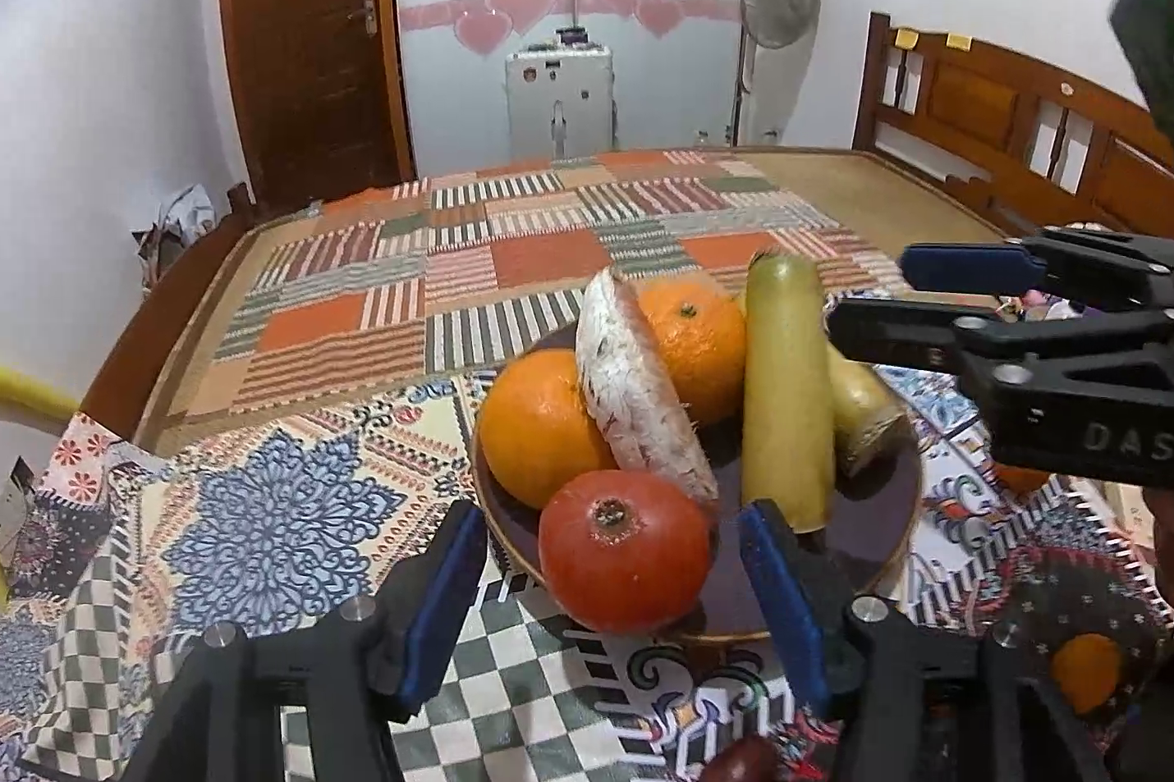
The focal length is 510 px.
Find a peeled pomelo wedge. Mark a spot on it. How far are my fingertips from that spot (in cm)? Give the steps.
Where the fingertips would meet: at (615, 512), depth ≈ 13.1 cm
Peeled pomelo wedge: at (640, 394), depth ≈ 15.5 cm
Ahead = object depth - fingertip depth = 15.5 - 13.1 = 2.4 cm
Right of the fingertips ≈ 0.8 cm
Down from the fingertips ≈ -3.1 cm
Total distance = √(ahead² + right² + down²) = √(2.4² + 0.8² + (-3.1)²) = 4.0 cm
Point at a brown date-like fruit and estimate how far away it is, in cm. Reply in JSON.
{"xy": [735, 763], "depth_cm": 11.2}
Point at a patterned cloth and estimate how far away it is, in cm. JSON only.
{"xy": [271, 541], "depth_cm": 18.6}
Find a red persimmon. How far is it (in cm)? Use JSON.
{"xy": [624, 550], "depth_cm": 12.0}
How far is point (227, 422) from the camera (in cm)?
49.4
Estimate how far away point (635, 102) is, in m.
1.899
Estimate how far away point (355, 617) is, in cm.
7.1
